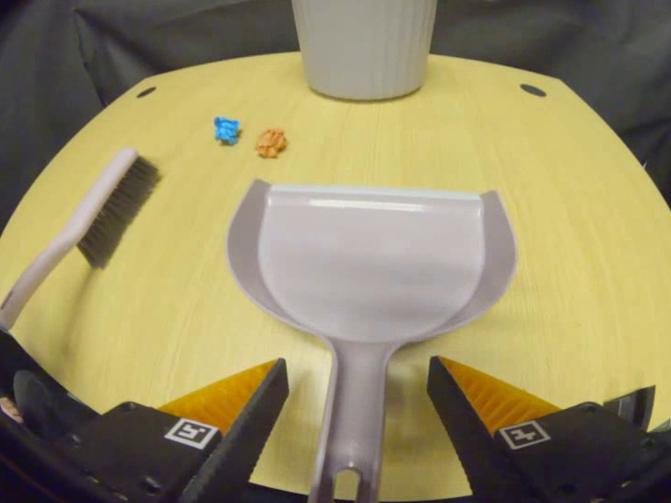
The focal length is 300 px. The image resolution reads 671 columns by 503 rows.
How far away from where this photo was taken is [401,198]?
0.241 metres

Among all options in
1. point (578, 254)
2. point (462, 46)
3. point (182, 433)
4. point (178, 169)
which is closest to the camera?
point (182, 433)

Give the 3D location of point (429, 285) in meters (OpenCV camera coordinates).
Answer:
(0.067, 0.027, 0.209)

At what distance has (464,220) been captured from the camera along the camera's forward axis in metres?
0.231

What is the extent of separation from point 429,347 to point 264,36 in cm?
81.9

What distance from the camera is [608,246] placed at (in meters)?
0.210

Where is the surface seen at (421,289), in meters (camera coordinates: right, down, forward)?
(0.061, 0.030, 0.208)

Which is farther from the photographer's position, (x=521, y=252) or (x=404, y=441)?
(x=521, y=252)

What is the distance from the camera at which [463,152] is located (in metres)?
0.293

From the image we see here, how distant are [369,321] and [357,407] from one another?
0.240ft

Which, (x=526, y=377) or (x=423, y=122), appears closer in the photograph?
(x=526, y=377)

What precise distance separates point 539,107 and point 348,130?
12.92 inches

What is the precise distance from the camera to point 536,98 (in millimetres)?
374

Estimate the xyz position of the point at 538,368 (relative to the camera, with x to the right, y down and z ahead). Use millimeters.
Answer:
(143, 94, 165)

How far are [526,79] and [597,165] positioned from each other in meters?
0.301

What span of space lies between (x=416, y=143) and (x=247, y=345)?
0.279 m

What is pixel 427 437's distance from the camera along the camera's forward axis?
15.1cm

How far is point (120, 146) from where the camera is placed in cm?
38.0

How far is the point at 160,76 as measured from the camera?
0.588 meters

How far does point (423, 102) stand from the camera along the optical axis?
35.8 cm

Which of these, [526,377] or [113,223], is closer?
[526,377]

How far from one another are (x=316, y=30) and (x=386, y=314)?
1.229 ft

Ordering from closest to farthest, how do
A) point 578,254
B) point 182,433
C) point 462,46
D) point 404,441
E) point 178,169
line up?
point 182,433 < point 404,441 < point 578,254 < point 178,169 < point 462,46
